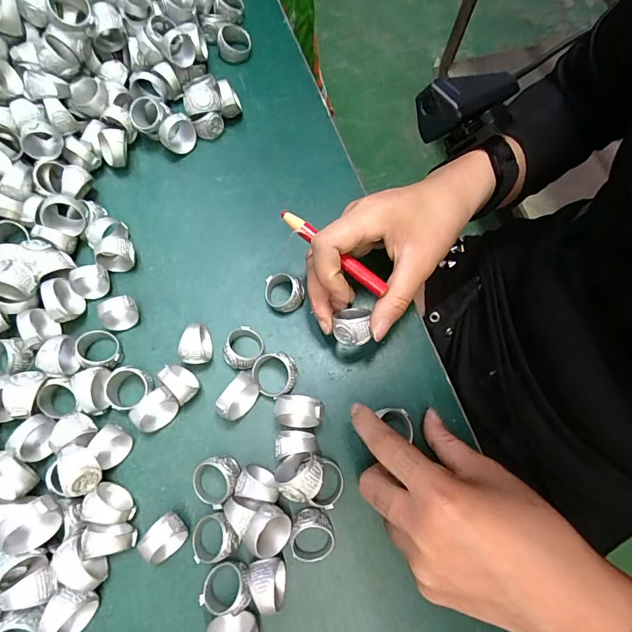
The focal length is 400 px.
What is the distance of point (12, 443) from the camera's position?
0.726 feet

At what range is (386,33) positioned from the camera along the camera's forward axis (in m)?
1.402

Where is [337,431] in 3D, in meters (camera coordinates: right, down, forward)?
(0.013, 0.072, 0.251)

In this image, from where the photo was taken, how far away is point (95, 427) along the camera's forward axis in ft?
0.778

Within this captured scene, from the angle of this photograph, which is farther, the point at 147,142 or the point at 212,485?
the point at 147,142

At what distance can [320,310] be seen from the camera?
0.796 feet

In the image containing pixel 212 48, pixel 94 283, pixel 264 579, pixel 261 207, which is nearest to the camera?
pixel 264 579

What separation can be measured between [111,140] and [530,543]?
13.38 inches

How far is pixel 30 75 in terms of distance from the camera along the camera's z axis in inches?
10.52

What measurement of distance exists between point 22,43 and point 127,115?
3.02 inches

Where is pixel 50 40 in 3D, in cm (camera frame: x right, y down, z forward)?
(-18.3, -19.0, 27.8)

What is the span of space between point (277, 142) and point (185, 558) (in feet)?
0.958

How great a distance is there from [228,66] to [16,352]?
27.2 cm

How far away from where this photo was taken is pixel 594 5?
4.723 feet

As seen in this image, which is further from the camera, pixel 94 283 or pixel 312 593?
pixel 94 283

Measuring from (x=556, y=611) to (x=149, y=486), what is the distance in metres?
0.210

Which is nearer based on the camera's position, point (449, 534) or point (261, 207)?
point (449, 534)

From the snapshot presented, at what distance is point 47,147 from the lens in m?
0.281

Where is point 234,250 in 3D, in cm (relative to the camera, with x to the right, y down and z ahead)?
(-5.8, -4.7, 29.0)

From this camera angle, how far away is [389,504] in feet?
0.632

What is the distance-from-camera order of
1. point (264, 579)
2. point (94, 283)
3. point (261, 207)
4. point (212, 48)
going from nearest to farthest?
point (264, 579) → point (94, 283) → point (261, 207) → point (212, 48)

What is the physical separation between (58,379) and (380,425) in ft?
0.628

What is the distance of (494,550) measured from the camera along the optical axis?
168 mm
